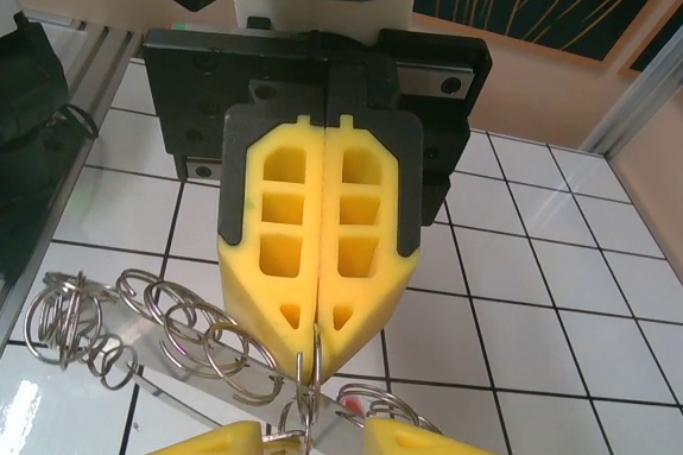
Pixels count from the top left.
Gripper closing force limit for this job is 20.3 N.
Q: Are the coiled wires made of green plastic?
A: No, the coiled wires are shiny silver metal.
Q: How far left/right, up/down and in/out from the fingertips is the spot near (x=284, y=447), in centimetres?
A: 0.7 to the left, then 1.9 down, then 1.7 forward
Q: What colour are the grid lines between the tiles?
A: The lines between the tiles are black.
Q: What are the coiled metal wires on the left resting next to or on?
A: They're on a clear strip lying over the tiled surface.
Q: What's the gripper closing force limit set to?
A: The closing force limit is 20.3 N.
